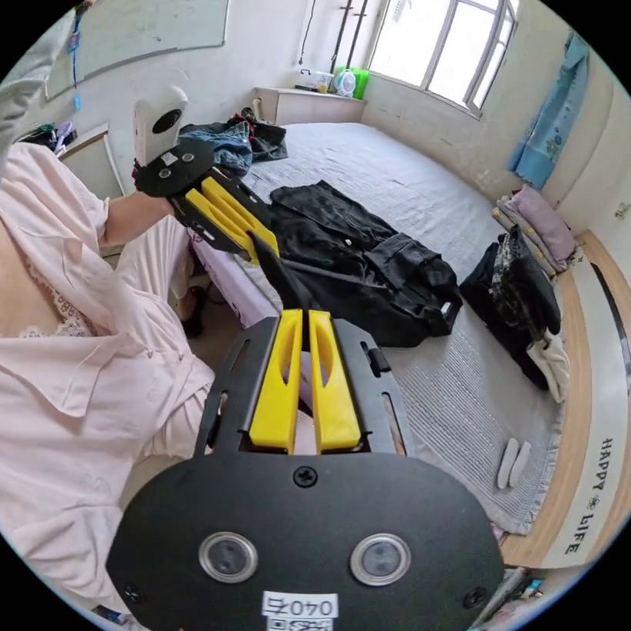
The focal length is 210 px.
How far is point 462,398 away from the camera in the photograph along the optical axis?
53.2 centimetres

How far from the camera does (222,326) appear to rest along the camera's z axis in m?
1.07

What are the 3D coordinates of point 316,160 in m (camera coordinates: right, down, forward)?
(0.012, -0.943, 1.107)

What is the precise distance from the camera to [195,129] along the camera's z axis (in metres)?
0.82

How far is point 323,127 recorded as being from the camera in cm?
159.9

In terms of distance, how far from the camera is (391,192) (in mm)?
1058

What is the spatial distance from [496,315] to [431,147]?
2337 millimetres

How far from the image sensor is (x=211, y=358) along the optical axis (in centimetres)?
98.4

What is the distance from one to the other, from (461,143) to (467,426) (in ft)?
8.78

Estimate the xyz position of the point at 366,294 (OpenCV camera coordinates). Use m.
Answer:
(0.148, -0.061, 0.613)

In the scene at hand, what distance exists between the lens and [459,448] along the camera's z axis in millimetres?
462

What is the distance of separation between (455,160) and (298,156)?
192.6 cm

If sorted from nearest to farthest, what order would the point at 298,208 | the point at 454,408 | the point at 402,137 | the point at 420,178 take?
the point at 454,408 → the point at 298,208 → the point at 420,178 → the point at 402,137

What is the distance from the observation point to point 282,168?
3.188 feet

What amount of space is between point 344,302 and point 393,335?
0.17m

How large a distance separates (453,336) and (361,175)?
40.54 inches

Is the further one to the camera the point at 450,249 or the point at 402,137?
the point at 402,137

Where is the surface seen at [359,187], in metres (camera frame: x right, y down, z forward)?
(0.237, -0.671, 1.004)

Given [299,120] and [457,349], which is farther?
[299,120]

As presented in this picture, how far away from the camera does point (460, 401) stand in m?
0.53

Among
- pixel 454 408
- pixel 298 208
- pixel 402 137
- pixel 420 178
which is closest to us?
pixel 454 408

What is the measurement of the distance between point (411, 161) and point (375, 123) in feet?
3.96
